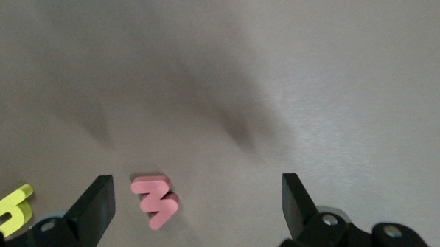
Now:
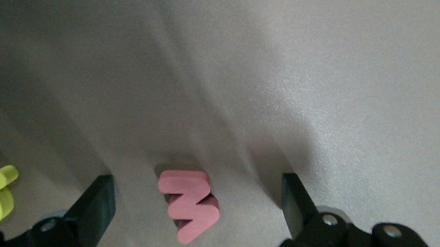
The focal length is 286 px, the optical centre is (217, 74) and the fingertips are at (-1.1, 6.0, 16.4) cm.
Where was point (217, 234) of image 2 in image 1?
[180, 221]
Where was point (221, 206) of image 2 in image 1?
[181, 200]
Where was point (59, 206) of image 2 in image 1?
[61, 207]
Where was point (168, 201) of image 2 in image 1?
[142, 200]
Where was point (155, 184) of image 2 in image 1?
[130, 188]
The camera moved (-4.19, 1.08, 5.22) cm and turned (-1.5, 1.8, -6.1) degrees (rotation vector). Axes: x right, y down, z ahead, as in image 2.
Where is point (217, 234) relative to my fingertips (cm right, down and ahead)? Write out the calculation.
In image 1: (180, 221)
Lens distortion: small
With the camera's turn undone = (180, 221) rotated by (1.5, -1.8, 6.1) degrees = (156, 207)
Disparity in x = 156 - 217 = -61 px
Pixels from centre = 156 - 217 = -61 px
Depth = (focal length * move right - pixels from centre * move ahead) / disparity = (286 * (-4.19) - (-61) * 5.22) / (-61) = (-1198.34 - (-318.42)) / (-61) = -879.92 / (-61) = 14.4 cm
Right of the camera = (x - centre x) * depth / focal length = (217 - 217) * 14.4 / 286 = 0.0 cm
Down from the camera = (y - centre y) * depth / focal length = (234 - 74) * 14.4 / 286 = 8.1 cm
Offset = (right, down, depth) - fingertips = (0.0, 8.1, 14.4) - (-1.1, 6.0, 16.4) = (1.1, 2.1, -2.0) cm
Between the fingers? no
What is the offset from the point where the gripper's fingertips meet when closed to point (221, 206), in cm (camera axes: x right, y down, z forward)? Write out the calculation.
In image 1: (181, 200)
Lens distortion: small
With the camera's turn undone = (181, 200) rotated by (1.5, -1.8, 6.1) degrees = (160, 187)
Disparity in x = 160 - 221 = -61 px
Pixels from centre = 160 - 217 = -57 px
Depth = (focal length * move right - pixels from centre * move ahead) / disparity = (286 * (-4.19) - (-57) * 5.22) / (-61) = (-1198.34 - (-297.54)) / (-61) = -900.8 / (-61) = 14.8 cm
Right of the camera = (x - centre x) * depth / focal length = (221 - 217) * 14.8 / 286 = 0.2 cm
Down from the camera = (y - centre y) * depth / focal length = (206 - 74) * 14.8 / 286 = 6.8 cm
Offset = (right, down, depth) - fingertips = (0.2, 6.8, 14.8) - (-1.1, 6.0, 16.4) = (1.3, 0.8, -1.6) cm
Between the fingers? yes
